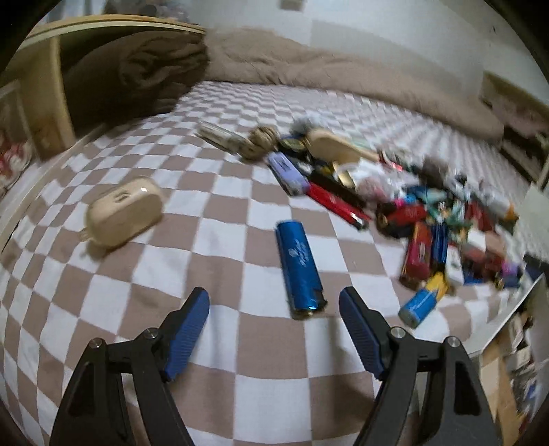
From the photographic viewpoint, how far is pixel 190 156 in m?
0.25

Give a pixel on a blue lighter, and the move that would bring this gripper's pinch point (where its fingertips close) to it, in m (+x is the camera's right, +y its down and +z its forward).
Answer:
(300, 268), offset (0.019, -0.013, 0.004)

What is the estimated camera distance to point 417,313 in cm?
11.5

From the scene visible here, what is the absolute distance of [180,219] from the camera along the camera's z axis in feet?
0.55

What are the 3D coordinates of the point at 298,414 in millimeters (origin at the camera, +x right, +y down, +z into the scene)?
(13, 90, 76)

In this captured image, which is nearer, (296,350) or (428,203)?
(296,350)

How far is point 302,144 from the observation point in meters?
0.29

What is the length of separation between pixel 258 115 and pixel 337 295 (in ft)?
1.35

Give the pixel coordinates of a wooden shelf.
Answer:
[51, 69]

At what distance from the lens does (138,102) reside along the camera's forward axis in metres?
0.32

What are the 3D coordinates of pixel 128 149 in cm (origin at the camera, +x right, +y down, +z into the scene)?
(-21.9, -13.0, 25.0)

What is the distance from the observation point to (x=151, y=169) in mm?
216

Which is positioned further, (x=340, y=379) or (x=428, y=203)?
(x=428, y=203)

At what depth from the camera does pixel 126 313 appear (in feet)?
0.34

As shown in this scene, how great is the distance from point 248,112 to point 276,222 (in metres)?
0.35

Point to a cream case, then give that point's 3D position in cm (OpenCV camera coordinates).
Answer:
[125,214], at (-10.9, -1.5, 13.0)

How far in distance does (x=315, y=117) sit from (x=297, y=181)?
0.17m

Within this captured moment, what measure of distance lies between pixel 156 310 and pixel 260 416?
0.09 metres

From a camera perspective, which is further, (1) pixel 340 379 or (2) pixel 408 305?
(2) pixel 408 305

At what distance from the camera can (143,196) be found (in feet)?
0.45
